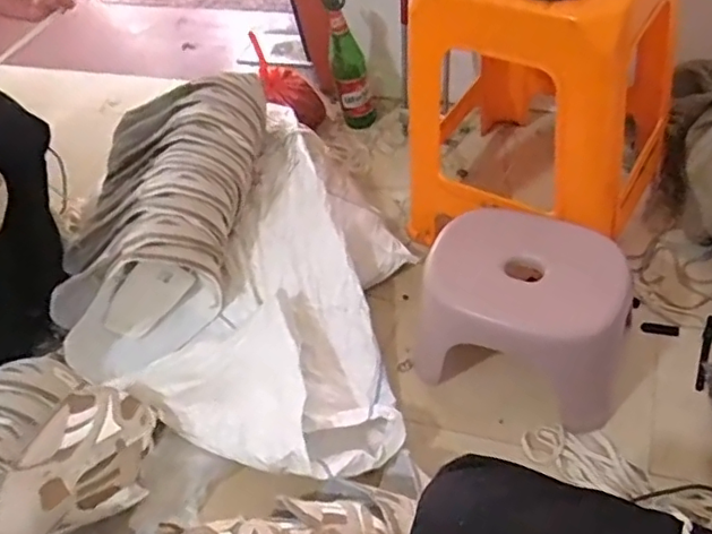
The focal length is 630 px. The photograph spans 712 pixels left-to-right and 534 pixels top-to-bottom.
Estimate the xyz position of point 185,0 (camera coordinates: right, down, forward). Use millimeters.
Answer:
(-536, -848, 2056)

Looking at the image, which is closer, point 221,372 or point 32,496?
point 32,496

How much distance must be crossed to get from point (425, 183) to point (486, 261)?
0.247 meters

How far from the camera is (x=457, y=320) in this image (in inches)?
33.39

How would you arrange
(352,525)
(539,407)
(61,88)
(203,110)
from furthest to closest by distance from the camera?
(61,88)
(203,110)
(539,407)
(352,525)

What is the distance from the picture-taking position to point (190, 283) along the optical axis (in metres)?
1.072

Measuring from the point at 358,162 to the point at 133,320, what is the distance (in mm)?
541

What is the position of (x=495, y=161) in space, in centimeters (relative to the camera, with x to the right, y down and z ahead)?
(29.4, -22.4, 129.7)

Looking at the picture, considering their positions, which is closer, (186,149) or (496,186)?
(186,149)

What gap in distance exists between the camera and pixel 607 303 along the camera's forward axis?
2.685 ft

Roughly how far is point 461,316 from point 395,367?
8.28 inches

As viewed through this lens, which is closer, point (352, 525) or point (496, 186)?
point (352, 525)

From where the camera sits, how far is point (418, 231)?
116.8 centimetres

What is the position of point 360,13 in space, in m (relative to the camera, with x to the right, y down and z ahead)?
(0.011, -0.530, 1.304)

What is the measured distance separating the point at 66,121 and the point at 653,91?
4.423 ft

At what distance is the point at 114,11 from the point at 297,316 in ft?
5.064

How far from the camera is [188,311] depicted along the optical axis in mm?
1100

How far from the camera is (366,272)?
110.0 centimetres

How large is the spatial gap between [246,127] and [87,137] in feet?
2.015

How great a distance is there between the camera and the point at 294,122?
4.133 ft

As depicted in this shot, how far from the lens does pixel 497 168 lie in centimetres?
129.3

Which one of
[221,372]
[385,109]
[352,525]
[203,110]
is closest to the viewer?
[352,525]

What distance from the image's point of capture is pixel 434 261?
87.3cm
